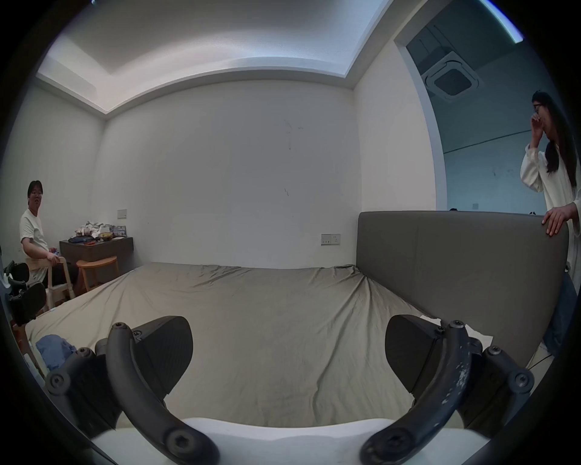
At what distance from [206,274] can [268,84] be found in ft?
6.058

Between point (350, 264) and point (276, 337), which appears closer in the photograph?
point (276, 337)

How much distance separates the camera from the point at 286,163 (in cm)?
138.3

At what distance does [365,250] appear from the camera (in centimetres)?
128.8

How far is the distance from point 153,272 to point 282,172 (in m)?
1.361

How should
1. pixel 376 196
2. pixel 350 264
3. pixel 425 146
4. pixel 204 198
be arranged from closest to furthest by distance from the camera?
pixel 425 146 → pixel 376 196 → pixel 204 198 → pixel 350 264

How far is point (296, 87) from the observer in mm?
1314

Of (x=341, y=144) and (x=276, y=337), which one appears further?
(x=341, y=144)

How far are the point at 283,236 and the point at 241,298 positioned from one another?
682mm

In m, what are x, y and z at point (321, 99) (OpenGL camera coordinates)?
(0.307, 1.314, -1.349)

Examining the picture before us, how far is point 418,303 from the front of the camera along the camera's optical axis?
0.667 m

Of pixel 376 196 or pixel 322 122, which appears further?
pixel 322 122

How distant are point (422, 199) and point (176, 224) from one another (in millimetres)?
1854

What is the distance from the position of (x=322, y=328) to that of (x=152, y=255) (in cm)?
167.2

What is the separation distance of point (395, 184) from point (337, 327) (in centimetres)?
94.5

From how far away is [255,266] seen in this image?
56.59 inches

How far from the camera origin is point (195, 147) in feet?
4.225

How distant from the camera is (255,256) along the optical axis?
143.1 cm

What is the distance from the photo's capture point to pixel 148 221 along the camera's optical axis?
1.302 m

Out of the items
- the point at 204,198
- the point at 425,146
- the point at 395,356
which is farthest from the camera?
the point at 204,198

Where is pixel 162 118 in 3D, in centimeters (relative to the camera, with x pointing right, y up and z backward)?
(-135.5, 120.5, -120.0)

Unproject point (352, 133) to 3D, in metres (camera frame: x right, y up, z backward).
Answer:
(0.591, 0.948, -1.405)

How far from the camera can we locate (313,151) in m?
1.392
